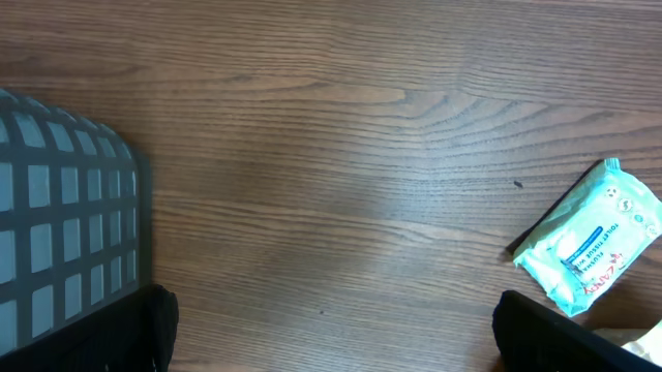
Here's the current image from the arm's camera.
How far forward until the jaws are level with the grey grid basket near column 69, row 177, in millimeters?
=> 122
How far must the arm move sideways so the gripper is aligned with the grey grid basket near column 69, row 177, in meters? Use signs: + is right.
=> -0.167
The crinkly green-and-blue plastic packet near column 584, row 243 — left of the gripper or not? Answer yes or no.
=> no
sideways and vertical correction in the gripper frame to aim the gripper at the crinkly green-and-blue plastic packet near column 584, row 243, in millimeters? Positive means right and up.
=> [212, -93]
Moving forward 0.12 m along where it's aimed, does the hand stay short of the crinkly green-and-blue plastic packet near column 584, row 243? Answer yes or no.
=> yes
